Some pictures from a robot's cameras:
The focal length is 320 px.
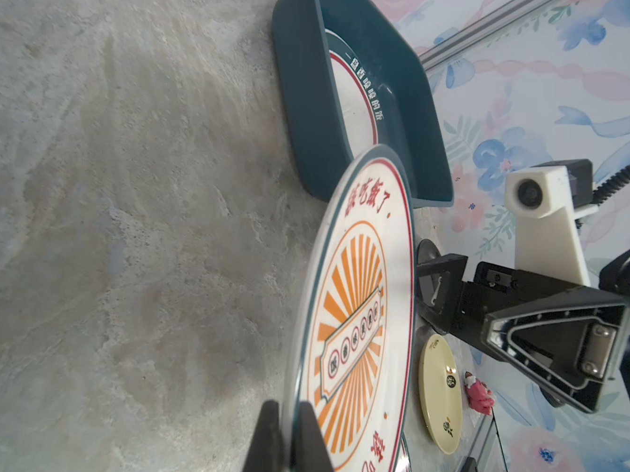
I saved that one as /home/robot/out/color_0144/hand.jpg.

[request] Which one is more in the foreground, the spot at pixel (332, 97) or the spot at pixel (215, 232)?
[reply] The spot at pixel (215, 232)
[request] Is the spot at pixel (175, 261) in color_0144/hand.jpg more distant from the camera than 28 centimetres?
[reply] No
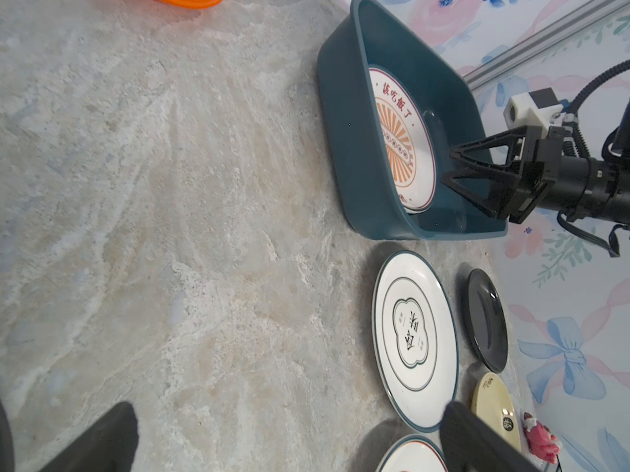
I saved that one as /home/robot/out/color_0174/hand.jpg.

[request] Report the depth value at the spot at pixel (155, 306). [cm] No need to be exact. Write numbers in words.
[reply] Eighteen centimetres
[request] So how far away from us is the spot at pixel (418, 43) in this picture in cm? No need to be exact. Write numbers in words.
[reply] Forty-one centimetres
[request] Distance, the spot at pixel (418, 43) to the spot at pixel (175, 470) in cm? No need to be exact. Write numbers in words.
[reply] Forty-eight centimetres
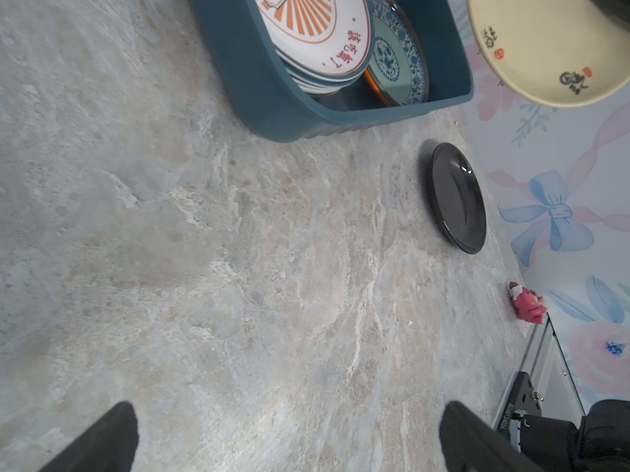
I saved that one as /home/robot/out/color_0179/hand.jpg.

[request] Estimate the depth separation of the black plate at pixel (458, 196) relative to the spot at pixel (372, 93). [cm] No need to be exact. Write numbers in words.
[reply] Ten centimetres
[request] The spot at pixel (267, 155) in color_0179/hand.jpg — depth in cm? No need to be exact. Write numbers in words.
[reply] Twenty-six centimetres
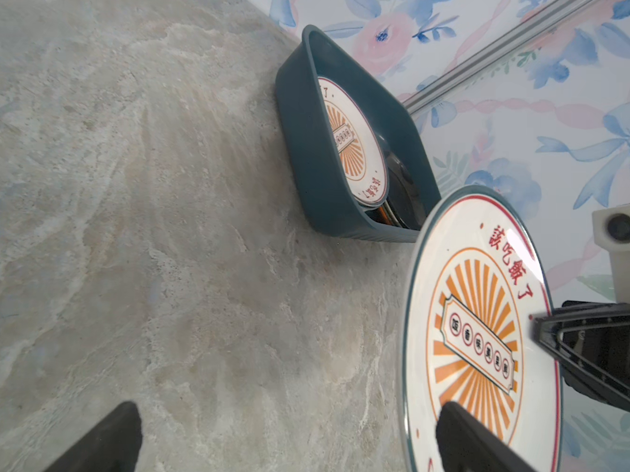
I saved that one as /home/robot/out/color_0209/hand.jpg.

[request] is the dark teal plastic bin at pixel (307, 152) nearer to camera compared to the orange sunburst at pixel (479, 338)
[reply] No
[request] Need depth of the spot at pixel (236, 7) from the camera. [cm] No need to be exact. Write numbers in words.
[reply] Thirty-nine centimetres
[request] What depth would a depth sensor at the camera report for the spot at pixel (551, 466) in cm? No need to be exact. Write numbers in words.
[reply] Twenty-one centimetres
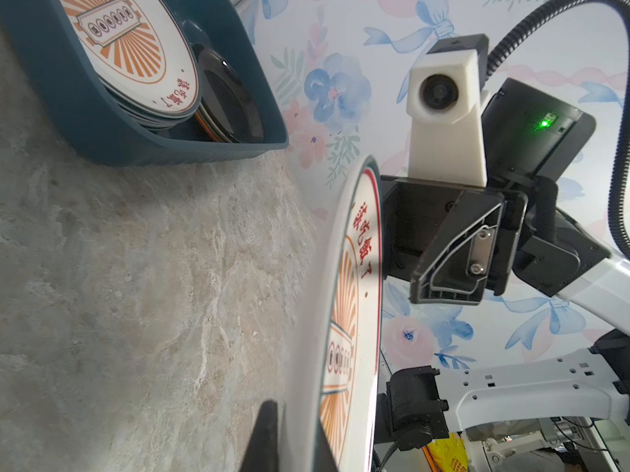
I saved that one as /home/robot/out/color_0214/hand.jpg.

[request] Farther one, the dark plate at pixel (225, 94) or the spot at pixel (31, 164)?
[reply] The dark plate at pixel (225, 94)
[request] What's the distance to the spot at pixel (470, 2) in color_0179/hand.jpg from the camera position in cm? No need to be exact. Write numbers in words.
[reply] Twenty-three centimetres
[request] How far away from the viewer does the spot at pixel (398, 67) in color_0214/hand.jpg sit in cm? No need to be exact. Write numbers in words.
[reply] Sixty-six centimetres
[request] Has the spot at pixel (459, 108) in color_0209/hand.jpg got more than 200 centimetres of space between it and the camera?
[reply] No
